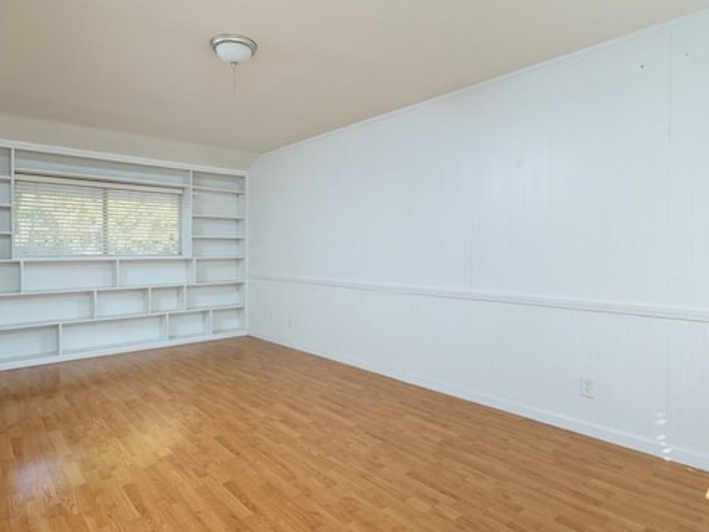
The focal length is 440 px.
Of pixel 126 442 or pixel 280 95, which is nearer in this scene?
pixel 126 442

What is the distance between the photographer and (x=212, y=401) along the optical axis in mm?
3529

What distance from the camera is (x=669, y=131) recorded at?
2.64 metres

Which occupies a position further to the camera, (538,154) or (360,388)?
(360,388)

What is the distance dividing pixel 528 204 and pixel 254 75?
7.45 feet

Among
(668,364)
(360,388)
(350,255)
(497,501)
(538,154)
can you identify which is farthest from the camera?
(350,255)

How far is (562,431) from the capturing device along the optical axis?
3.06 metres

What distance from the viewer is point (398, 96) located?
3727 millimetres

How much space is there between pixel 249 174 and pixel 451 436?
4.59 m

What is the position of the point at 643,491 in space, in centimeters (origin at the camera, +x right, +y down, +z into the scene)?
(145, 113, 234)

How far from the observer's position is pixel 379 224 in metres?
4.37

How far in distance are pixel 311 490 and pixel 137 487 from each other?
2.96 ft

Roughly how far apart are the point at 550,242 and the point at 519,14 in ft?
4.95

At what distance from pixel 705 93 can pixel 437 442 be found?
8.39 feet

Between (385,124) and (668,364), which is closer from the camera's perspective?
(668,364)

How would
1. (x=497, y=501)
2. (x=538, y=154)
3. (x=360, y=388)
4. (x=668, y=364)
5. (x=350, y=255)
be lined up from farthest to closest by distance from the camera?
1. (x=350, y=255)
2. (x=360, y=388)
3. (x=538, y=154)
4. (x=668, y=364)
5. (x=497, y=501)

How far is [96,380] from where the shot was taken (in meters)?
4.02

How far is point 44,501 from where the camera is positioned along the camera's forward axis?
2089 mm

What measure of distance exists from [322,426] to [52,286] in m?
3.67

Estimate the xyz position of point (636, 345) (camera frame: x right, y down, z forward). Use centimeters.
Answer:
(172, 48, 280)

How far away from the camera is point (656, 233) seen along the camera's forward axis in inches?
106

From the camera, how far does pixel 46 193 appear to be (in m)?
4.63

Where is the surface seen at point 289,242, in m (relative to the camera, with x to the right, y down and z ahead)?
(-0.85, -0.31, 5.55)
